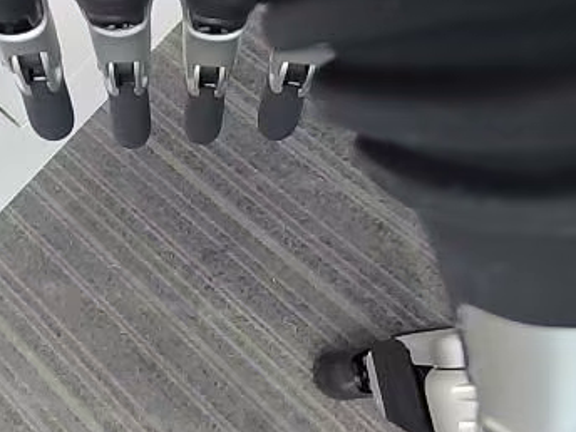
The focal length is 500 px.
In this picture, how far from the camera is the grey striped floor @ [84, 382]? approximately 60.8 cm
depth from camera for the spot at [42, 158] approximately 65.7 cm
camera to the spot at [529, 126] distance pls approximately 7.3 cm
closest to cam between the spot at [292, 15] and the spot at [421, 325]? the spot at [292, 15]
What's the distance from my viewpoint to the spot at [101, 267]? approximately 64.5 cm
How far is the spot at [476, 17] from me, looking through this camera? approximately 6.8 cm
